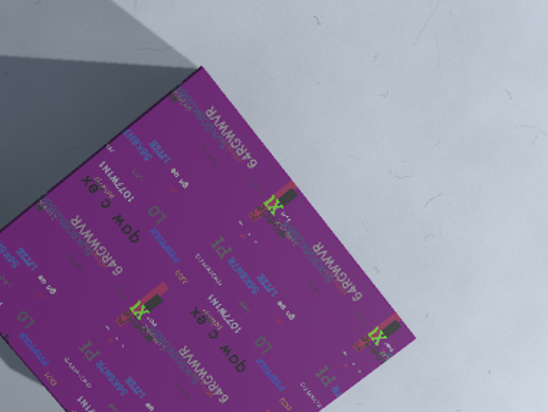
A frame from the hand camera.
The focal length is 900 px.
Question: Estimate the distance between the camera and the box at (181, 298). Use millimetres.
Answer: Close to 263 mm.

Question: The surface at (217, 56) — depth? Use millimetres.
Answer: 311 mm, roughly.

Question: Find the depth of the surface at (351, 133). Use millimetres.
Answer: Approximately 318 mm.

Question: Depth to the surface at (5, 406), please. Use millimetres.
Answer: Looks like 320 mm.

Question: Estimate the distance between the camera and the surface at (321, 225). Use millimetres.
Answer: The depth is 264 mm.

